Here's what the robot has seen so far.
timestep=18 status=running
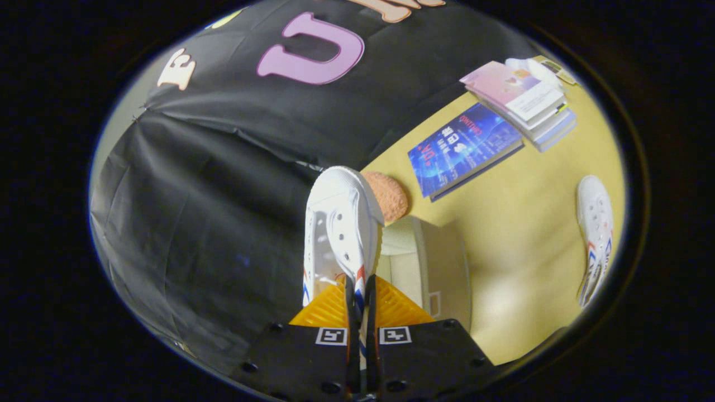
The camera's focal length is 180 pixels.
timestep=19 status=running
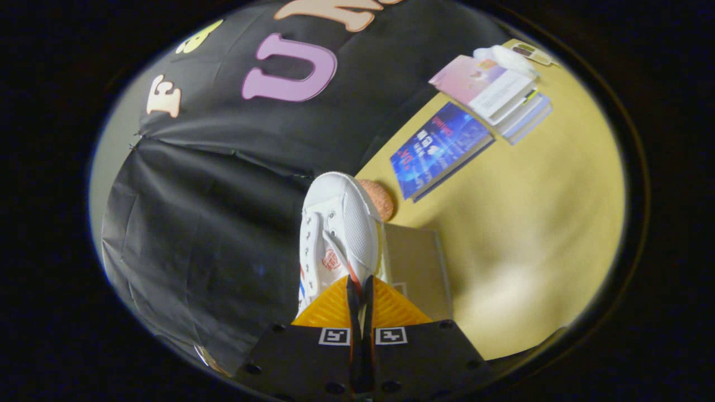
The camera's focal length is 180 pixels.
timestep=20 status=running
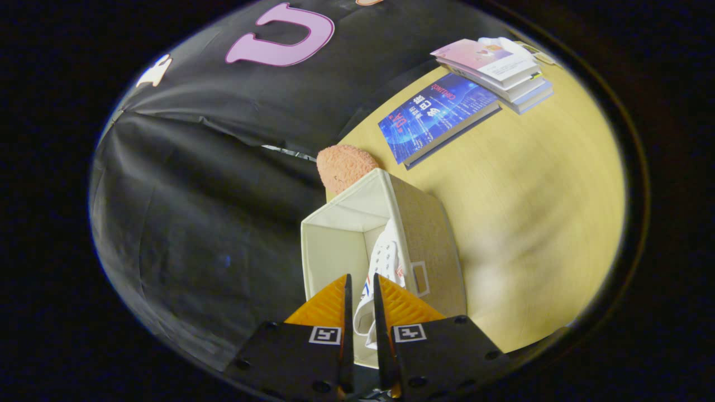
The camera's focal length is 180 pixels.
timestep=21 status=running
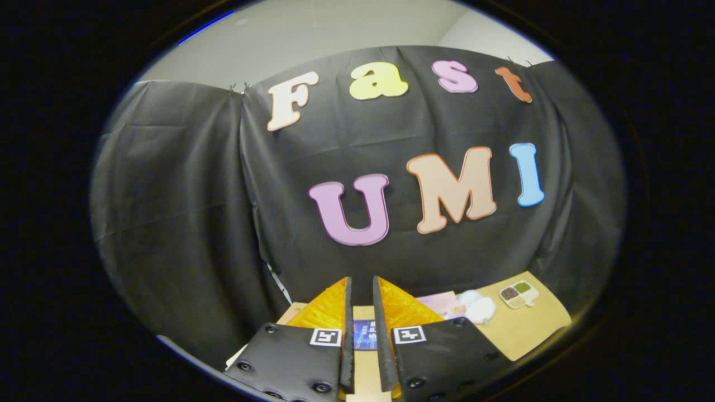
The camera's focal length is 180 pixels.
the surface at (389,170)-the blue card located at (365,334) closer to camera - The blue card located at (365,334)
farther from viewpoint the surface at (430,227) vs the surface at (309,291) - The surface at (309,291)
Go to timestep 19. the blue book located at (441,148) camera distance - 0.362 m
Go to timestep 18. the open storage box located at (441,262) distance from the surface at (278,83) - 0.728 m
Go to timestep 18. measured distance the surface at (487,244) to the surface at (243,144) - 0.870 m
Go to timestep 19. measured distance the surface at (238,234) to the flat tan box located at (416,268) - 0.636 m
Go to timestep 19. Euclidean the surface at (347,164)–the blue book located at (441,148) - 0.514 m
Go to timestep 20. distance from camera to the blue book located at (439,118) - 0.298 m
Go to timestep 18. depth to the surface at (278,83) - 0.431 m
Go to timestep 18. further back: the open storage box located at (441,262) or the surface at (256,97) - The surface at (256,97)
